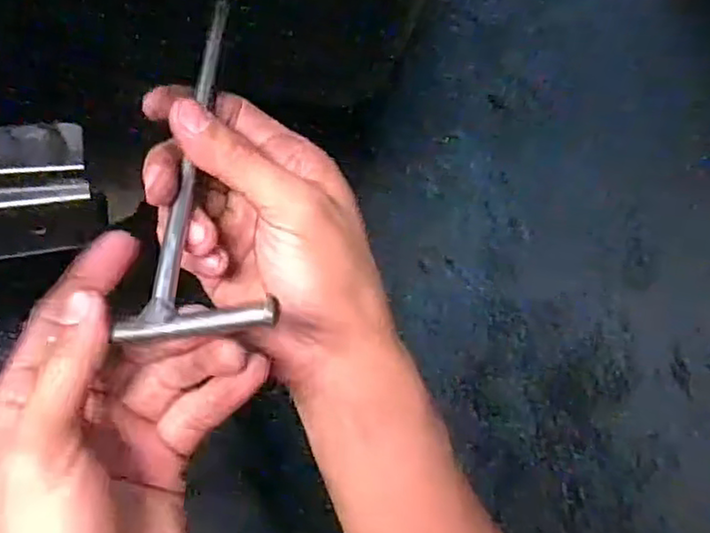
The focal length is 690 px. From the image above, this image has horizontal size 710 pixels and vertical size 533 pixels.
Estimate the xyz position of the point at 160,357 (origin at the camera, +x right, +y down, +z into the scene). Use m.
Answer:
(-0.079, 0.036, 0.267)

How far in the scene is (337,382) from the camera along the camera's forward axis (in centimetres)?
29.8

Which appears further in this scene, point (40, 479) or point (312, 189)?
point (312, 189)

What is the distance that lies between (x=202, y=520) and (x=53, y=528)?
30.2 centimetres

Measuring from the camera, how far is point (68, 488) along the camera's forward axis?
214mm

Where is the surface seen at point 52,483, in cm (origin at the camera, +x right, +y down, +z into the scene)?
(-9.8, 7.0, 21.2)

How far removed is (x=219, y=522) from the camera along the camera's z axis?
49.8cm

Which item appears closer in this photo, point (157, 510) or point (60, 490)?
point (60, 490)

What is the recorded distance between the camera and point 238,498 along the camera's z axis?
0.508 meters

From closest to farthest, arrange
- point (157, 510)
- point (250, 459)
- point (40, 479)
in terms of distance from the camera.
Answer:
point (40, 479)
point (157, 510)
point (250, 459)

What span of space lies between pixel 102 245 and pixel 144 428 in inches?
3.02

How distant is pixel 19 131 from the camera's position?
298 mm

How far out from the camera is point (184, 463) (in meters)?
0.273

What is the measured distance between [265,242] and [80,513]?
4.84 inches

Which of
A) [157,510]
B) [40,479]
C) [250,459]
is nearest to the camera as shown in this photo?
[40,479]

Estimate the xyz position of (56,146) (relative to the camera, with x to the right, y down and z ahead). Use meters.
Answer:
(-0.139, -0.055, 0.299)

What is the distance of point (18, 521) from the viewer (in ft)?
0.685

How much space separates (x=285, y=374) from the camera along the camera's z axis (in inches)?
11.91

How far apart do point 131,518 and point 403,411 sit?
0.400ft

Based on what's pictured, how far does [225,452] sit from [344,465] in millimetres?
218

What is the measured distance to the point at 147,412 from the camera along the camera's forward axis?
0.274m

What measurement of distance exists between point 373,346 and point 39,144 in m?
0.177
